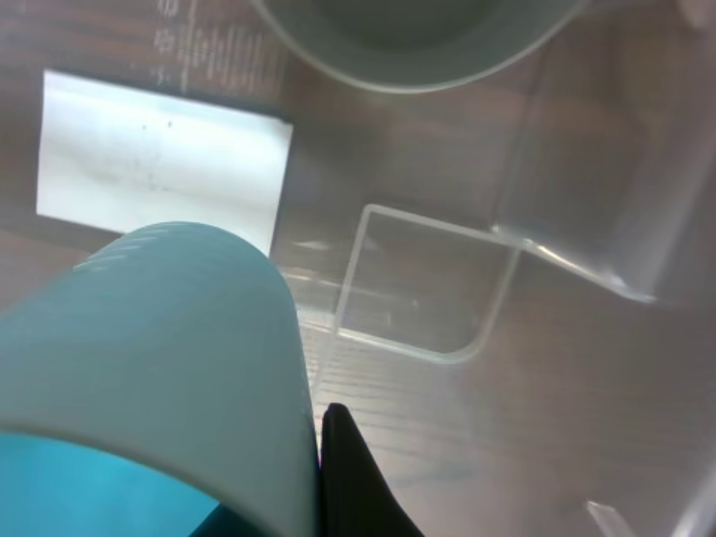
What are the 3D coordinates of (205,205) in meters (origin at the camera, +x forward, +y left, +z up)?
(0.235, 0.076, 0.032)

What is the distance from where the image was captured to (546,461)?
27.8 centimetres

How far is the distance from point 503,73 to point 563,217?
2.84 inches

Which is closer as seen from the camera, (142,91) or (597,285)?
(142,91)

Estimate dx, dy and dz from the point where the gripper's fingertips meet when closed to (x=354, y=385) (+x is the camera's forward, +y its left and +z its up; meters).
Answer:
(0.170, -0.008, -0.029)

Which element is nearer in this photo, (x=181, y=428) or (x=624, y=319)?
(x=181, y=428)

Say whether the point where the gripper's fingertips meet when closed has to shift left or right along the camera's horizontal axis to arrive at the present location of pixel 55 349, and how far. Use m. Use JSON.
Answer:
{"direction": "left", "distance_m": 0.032}

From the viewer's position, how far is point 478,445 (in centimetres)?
27.5

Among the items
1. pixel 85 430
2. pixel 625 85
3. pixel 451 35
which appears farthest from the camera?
pixel 625 85

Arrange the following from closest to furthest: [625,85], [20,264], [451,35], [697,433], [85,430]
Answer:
[85,430]
[451,35]
[625,85]
[20,264]
[697,433]

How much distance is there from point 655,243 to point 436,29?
0.144 meters

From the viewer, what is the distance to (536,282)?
0.815ft

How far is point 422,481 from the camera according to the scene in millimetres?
283

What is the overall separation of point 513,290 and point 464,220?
0.044 m

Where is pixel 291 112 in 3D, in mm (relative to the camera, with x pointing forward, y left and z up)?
(224, 31, 73)

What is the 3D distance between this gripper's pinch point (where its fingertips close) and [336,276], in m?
0.155

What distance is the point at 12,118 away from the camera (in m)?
0.222

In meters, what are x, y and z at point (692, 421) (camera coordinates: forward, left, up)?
(0.270, -0.173, -0.080)

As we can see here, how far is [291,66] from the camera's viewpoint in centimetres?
21.8

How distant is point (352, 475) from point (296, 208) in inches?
7.12

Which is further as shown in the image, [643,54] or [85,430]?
[643,54]

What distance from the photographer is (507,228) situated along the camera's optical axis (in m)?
0.240

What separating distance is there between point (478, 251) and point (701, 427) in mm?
153

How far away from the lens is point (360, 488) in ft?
0.212

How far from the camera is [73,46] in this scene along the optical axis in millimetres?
213

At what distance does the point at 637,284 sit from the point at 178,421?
0.805 ft

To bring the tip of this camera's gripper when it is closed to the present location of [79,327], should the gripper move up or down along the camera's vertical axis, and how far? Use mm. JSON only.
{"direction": "up", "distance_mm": 25}
